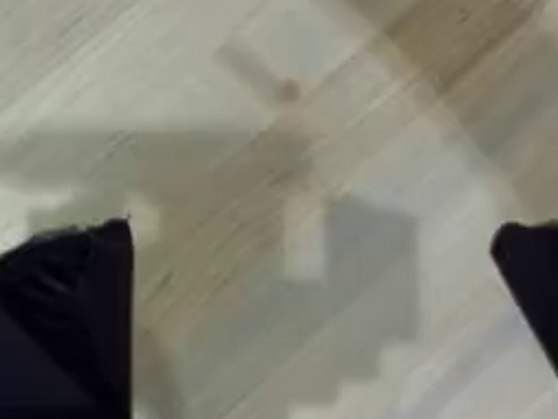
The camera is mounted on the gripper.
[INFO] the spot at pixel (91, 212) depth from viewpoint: 38.3 cm.
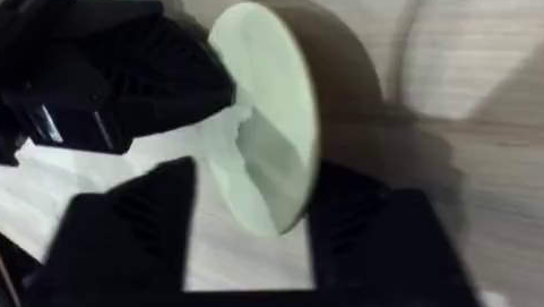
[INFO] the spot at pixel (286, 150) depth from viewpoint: 18.2 cm.
